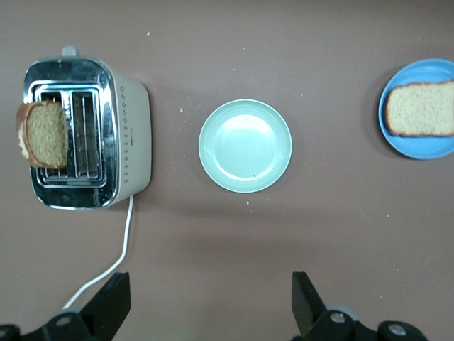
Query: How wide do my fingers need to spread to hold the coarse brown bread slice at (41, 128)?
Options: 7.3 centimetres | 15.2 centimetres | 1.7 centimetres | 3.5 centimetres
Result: 7.3 centimetres
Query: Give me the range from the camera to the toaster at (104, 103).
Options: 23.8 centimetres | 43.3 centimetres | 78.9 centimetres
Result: 43.3 centimetres
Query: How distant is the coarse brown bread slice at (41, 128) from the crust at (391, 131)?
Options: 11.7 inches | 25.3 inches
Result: 25.3 inches
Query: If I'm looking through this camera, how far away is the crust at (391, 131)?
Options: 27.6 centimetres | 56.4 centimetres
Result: 56.4 centimetres
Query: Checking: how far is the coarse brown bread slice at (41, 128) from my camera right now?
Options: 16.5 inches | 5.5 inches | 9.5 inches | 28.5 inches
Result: 16.5 inches
